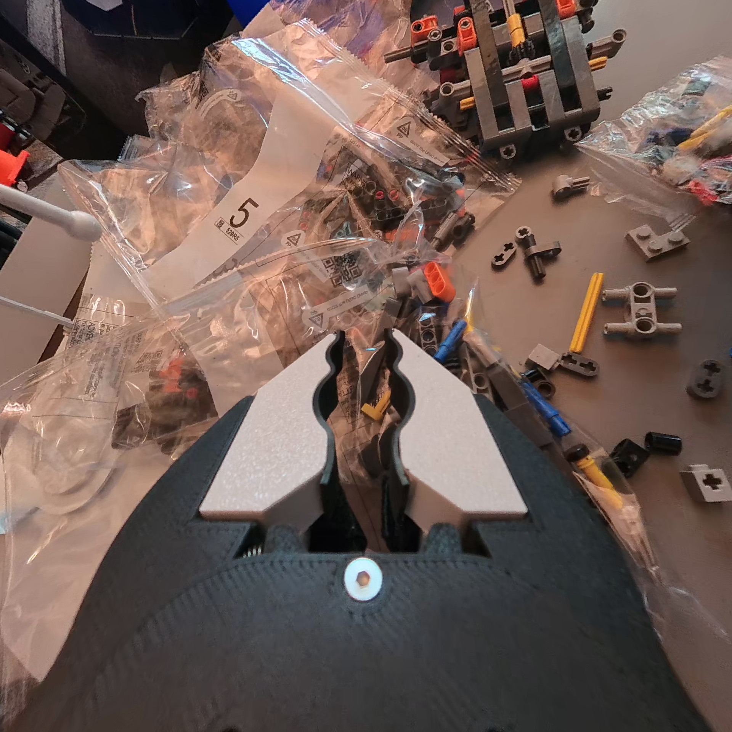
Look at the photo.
- Which of these is closer to the viewer: the yellow axle at column 587, row 313 or the spot at pixel column 683, row 579? Tell me briefly.
- The spot at pixel column 683, row 579 is the nearer one.
- Of the grey double-pin connector at column 641, row 313 and the table at column 515, row 253, which sits deeper in the scene? Tell me briefly.
- That would be the table.
- Please tell me the depth of the half-built model at column 519, row 75 as seen from the camera. Report lengths in m. Tell me briefly.
- Looks like 0.159 m.
- What distance separates the spot at pixel column 19, row 142 from the camera? Report lengths in m. Tell me briefly.
- Somewhere near 2.411 m.
- Please give distance of the spot at pixel column 75, row 276 from the table at column 515, row 253. Report lengths in m. Tell me briefly.
- That's roughly 0.372 m.
- Say the depth of the spot at pixel column 562, row 570. Report lengths in m. Tell me briefly.
- Approximately 0.054 m.
